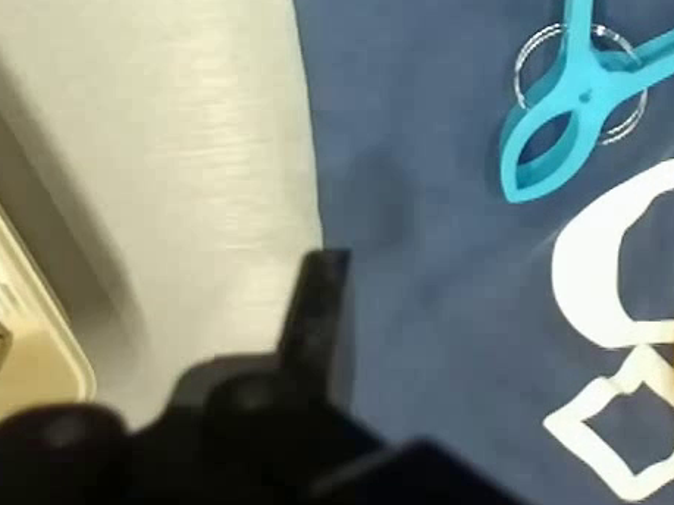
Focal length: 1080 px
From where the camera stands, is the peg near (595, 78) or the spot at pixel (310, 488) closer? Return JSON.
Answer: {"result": "spot at pixel (310, 488)"}
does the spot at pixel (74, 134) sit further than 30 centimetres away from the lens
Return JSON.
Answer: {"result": true}
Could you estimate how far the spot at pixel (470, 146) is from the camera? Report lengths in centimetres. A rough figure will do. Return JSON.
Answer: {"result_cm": 48}
